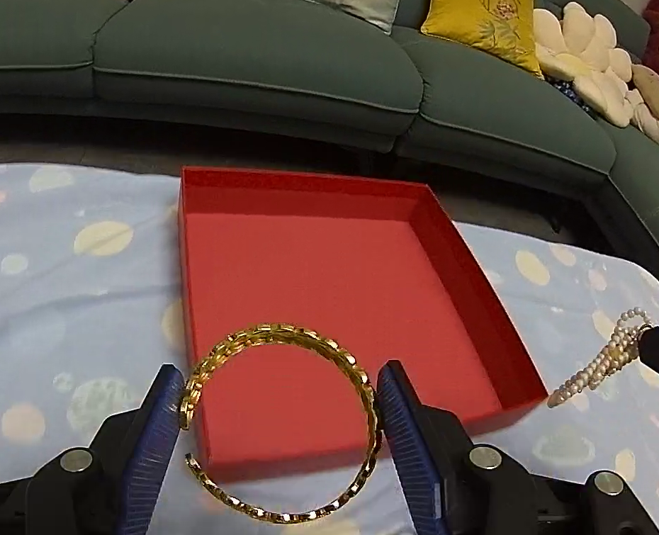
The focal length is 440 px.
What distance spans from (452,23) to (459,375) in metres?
1.16

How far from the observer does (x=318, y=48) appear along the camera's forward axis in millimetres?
847

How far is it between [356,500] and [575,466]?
202 millimetres

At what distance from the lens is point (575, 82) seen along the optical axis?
46.25 inches

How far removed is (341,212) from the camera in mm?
421

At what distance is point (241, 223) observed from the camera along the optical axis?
38.3 centimetres

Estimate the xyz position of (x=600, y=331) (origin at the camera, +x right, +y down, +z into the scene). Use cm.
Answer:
(31.7, 7.4, 43.7)

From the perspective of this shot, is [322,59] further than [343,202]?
Yes

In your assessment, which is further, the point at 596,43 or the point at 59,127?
the point at 596,43

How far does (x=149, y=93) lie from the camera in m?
0.78

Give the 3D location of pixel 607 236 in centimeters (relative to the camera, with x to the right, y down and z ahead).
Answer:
(85.1, -9.2, 114.2)

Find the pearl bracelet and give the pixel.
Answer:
(597,368)

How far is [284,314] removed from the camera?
0.33m

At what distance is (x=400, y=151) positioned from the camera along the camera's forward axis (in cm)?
104.9

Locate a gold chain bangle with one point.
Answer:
[353, 371]

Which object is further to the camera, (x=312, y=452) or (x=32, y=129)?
(x=32, y=129)

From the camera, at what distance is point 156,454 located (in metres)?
0.09

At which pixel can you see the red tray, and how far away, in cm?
[324,272], 37.3 cm

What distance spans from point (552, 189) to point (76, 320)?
124.1 cm

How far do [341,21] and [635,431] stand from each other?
1.04 m
